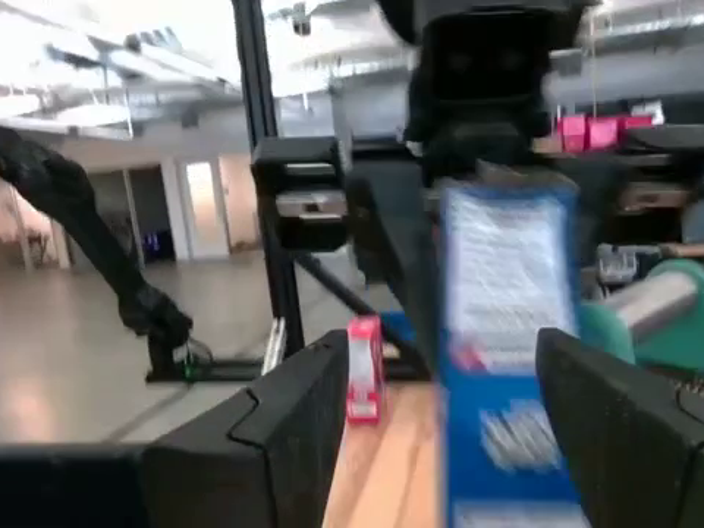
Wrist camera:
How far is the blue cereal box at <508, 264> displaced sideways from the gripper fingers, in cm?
From here, 2.3 cm right.
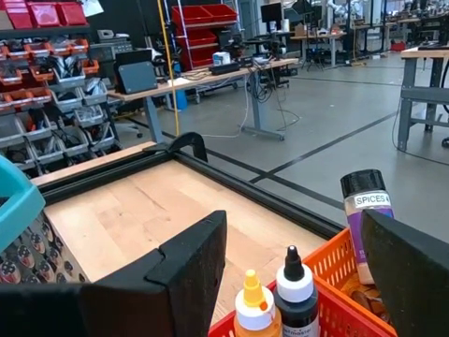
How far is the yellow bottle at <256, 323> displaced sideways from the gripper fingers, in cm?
From here, 1.5 cm left.
